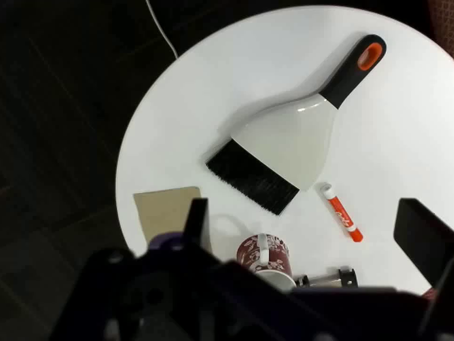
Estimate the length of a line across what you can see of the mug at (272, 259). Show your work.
Real span ~ 9.3 cm
Opposite edges: (243, 241), (291, 271)
Span in the image = sqrt((291 - 243)**2 + (271 - 241)**2) = 57 px
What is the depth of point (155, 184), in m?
0.549
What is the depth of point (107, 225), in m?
1.435
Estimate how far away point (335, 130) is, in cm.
51.4
